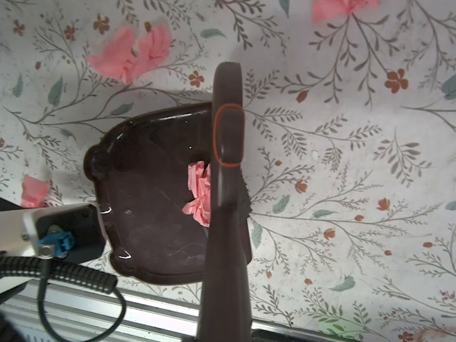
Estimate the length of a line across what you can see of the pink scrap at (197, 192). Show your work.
Real size ≈ 5.4 cm
Opposite edges: (196, 220), (199, 161)
Apparent size = √((199 − 196)² + (220 − 161)²) = 59 px
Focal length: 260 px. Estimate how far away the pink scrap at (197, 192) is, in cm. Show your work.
Depth = focal length × real size ÷ apparent size = 260 × 5.4 ÷ 59 = 23.8 cm
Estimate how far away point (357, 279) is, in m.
0.28
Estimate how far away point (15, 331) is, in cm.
6.6
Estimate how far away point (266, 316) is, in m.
0.31
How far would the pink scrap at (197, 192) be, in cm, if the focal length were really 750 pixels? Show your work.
Depth = focal length × real size ÷ apparent size = 750 × 5.4 ÷ 59 = 68.6 cm
